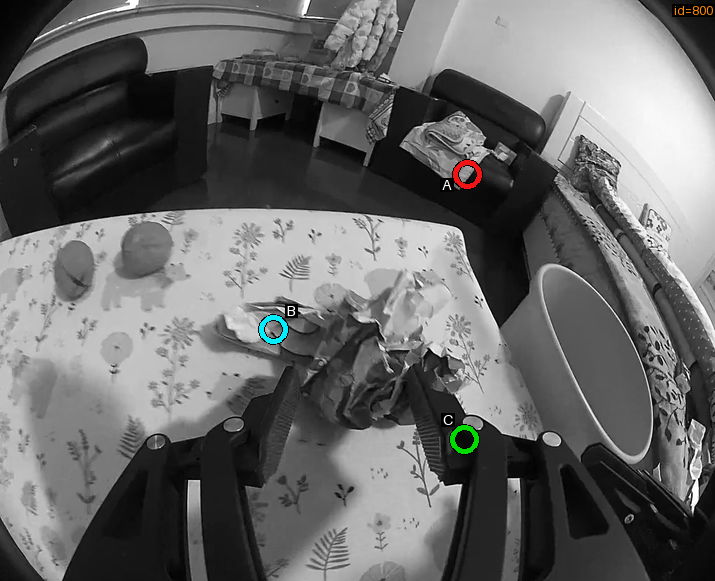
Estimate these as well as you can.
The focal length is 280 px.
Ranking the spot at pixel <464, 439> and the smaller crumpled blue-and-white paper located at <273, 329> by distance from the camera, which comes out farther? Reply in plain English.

The farther one is the smaller crumpled blue-and-white paper located at <273, 329>.

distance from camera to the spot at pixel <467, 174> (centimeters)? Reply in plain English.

About 116.5 cm from the camera.

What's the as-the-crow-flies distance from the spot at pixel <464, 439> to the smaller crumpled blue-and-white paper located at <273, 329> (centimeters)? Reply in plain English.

My estimate is 9.6 cm.

